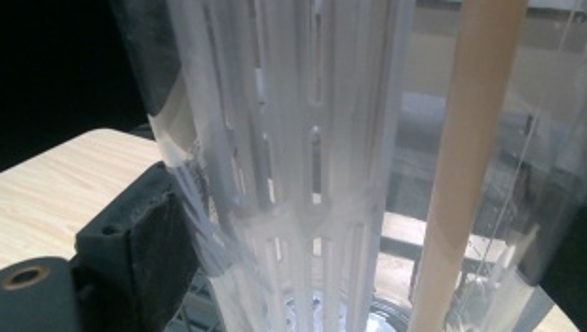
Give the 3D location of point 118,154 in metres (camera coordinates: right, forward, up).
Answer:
(-0.226, 0.552, 0.015)

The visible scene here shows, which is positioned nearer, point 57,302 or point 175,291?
point 57,302

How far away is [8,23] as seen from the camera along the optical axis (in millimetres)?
869

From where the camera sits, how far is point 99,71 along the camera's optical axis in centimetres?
100.2

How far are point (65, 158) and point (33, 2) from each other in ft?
1.776

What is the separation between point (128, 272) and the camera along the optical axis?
6.8 centimetres

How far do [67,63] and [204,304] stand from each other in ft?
2.810

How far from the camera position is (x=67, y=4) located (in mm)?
933

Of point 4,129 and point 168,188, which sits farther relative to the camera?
point 4,129

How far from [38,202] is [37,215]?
0.082 feet

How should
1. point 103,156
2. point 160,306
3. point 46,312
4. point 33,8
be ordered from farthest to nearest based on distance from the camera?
point 33,8, point 103,156, point 160,306, point 46,312

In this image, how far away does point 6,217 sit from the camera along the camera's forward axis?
45.0cm

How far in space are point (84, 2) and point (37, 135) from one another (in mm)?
318

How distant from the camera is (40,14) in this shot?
0.904 m

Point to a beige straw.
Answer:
(479, 109)

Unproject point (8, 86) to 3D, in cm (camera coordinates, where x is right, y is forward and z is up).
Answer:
(-59.0, 88.8, 16.7)

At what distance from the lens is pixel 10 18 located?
34.22 inches

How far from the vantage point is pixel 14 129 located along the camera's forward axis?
2.993ft
